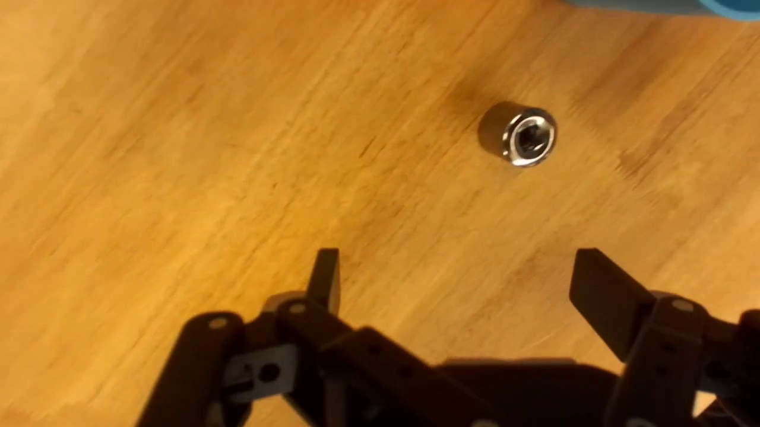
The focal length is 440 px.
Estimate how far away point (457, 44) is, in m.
0.201
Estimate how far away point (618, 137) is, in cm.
23.4
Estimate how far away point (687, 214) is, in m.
0.262
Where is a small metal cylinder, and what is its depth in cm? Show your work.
Pixel: (518, 126)
Edge pixels: (478, 127), (555, 143)
Size in pixels = sqrt((555 - 478)^2 + (143 - 127)^2) = 79 px
True size ≈ 3.6 cm
Distance from the camera = focal length * true size / size in pixels = 440 * 3.6 / 79 = 20.1 cm
